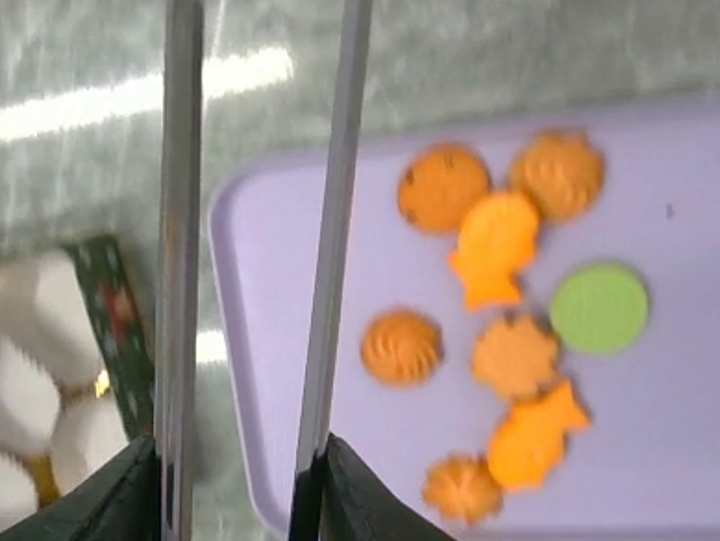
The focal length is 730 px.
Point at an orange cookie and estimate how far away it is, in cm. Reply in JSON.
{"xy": [446, 180], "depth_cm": 34.9}
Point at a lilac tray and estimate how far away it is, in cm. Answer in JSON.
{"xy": [709, 449], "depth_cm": 36.7}
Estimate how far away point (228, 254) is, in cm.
39.1
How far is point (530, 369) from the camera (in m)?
0.36
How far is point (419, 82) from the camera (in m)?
0.35
